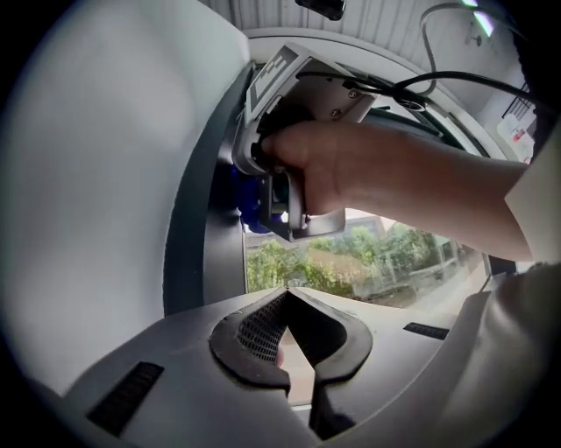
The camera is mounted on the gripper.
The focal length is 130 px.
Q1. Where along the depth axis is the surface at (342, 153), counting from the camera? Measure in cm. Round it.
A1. It's about 9 cm away.

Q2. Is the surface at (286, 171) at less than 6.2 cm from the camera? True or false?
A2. false

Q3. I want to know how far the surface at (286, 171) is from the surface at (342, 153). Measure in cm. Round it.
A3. Approximately 5 cm.

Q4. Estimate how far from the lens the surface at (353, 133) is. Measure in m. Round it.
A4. 0.08 m from the camera.

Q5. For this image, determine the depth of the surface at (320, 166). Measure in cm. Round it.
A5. Its depth is about 10 cm.

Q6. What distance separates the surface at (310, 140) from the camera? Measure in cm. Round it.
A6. Around 10 cm.

